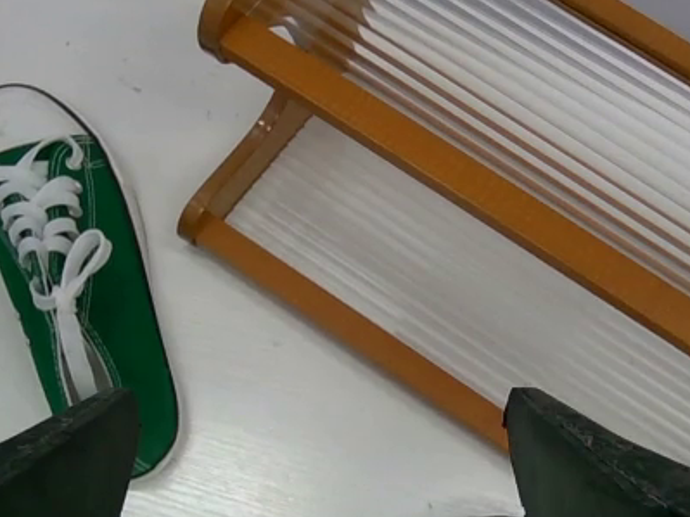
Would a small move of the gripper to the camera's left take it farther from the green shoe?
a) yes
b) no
b
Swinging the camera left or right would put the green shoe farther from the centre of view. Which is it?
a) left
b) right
b
